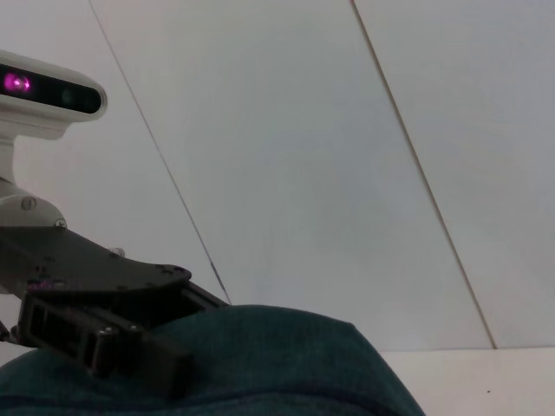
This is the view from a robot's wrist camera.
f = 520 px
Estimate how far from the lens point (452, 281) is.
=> 49.4 centimeters
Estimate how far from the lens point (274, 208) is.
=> 61.7 centimeters
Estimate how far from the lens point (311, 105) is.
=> 52.9 centimeters
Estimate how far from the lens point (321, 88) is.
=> 51.4 centimeters
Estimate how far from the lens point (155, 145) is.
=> 73.6 centimeters
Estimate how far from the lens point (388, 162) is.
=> 49.3 centimeters
